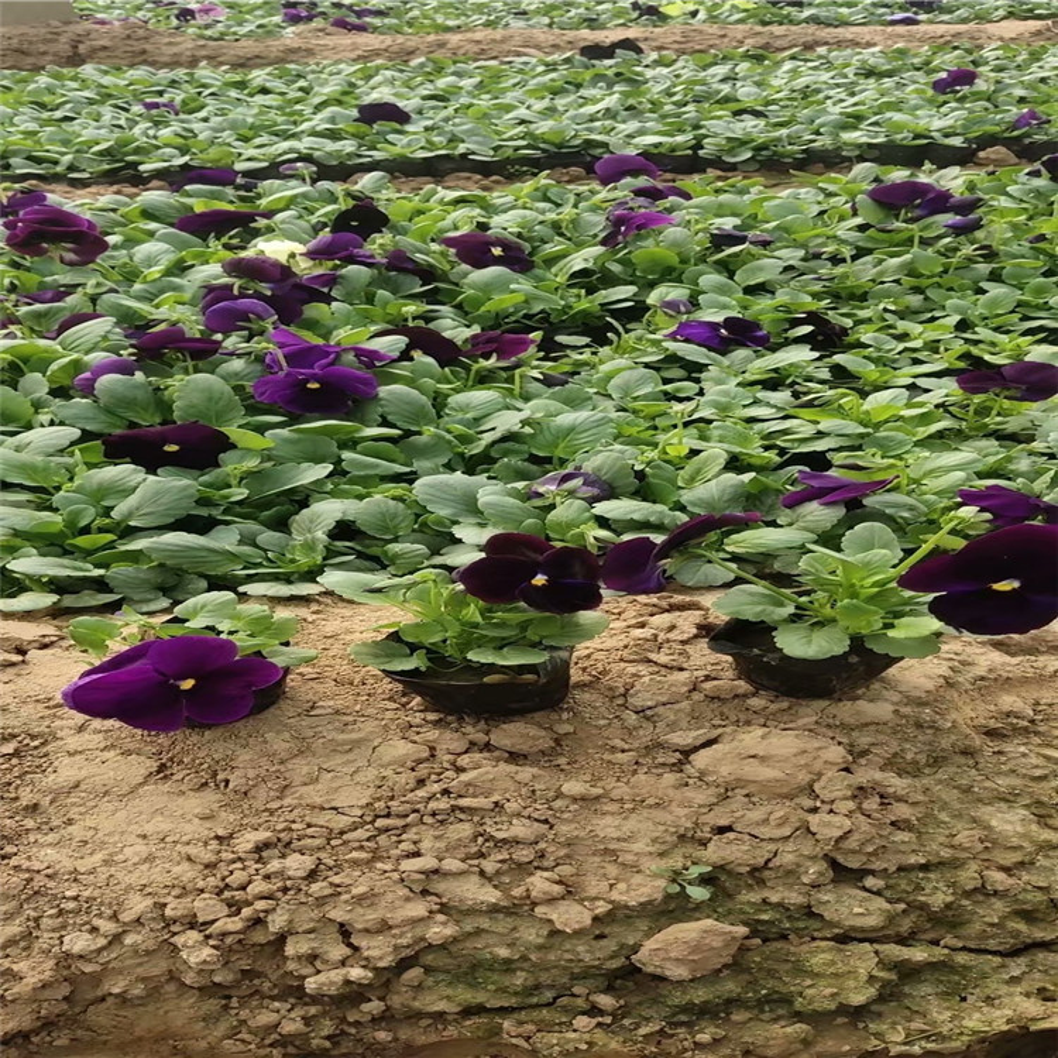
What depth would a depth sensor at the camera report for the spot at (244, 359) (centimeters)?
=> 113.8 cm.
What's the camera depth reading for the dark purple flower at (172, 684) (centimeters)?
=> 76.7 cm.
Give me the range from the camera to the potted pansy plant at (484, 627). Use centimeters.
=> 78.9 cm.
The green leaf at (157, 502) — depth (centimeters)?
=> 93.3 cm.
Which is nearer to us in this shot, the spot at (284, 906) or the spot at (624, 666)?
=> The spot at (284, 906).
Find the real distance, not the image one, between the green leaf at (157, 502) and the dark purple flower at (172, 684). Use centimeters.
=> 18.9 cm.
